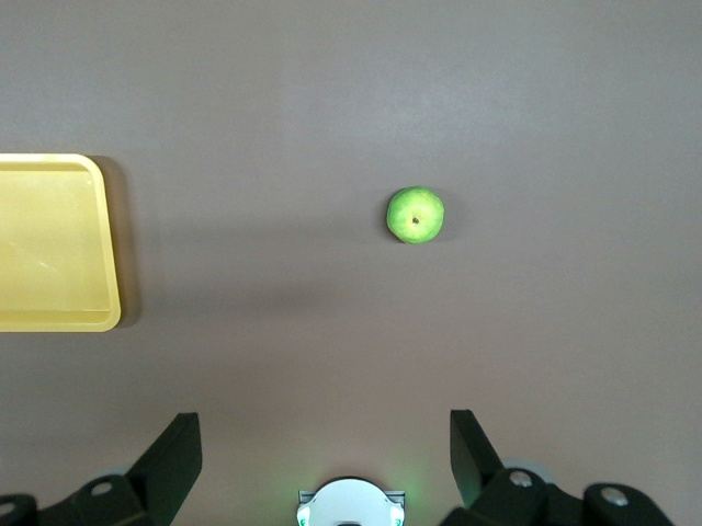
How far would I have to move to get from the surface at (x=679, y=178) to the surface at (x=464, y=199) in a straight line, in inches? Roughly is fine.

12 inches.

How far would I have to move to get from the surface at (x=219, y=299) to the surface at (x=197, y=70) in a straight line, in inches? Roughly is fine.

13 inches.

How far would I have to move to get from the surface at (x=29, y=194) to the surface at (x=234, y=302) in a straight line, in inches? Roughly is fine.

13 inches.

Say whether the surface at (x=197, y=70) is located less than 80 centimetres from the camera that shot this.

Yes.

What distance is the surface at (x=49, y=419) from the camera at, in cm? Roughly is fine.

72 centimetres.

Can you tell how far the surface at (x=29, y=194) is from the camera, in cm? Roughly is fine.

62 centimetres.

